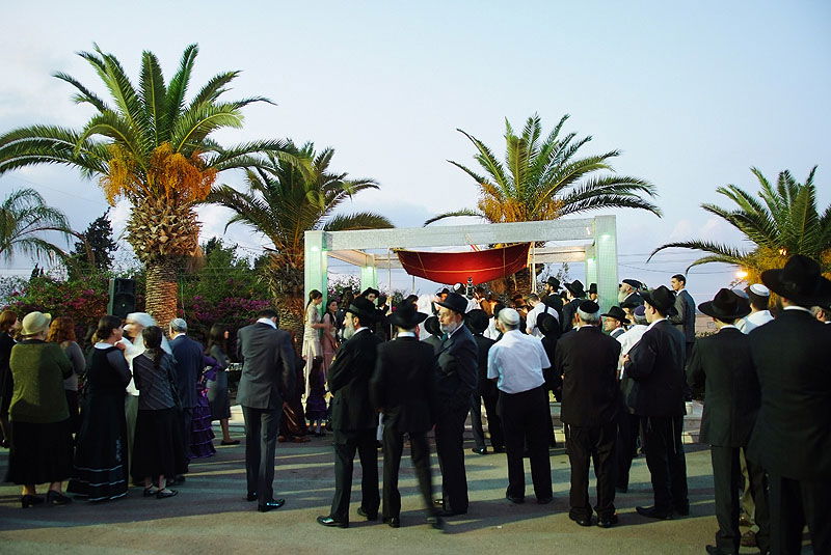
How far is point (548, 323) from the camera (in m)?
7.03
